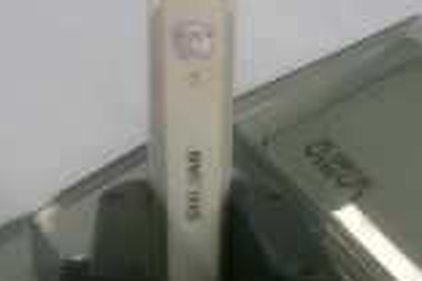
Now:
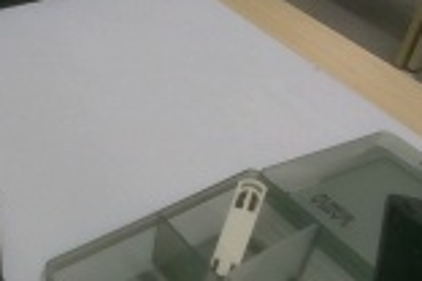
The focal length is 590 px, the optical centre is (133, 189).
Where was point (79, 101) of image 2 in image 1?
out of view
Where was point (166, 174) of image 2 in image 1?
[74, 95]
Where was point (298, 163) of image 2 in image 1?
[286, 84]
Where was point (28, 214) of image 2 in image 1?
out of view
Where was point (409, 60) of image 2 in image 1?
out of view
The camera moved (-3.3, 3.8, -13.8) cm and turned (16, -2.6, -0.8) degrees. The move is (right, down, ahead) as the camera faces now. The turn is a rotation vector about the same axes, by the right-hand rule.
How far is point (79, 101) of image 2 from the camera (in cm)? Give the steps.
Same point in image 1: out of view, so can't triangulate
Depth by eye: about 42.0 cm
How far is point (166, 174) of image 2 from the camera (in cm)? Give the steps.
Same point in image 1: (74, 95)
Lens distortion: small
Without the rotation = (74, 95) rotated by (-16, 2.6, 0.8) degrees = (102, 260)
Disparity in y = 260 - 174 = 86 px
Pixels from centre = 260 - 189 = 71 px
Depth = (focal length * move down - pixels from centre * move ahead) / disparity = (590 * 3.8 - 71 * (-13.8)) / 86 = (2242 - (-979.8)) / 86 = 3221.8 / 86 = 37.5 cm
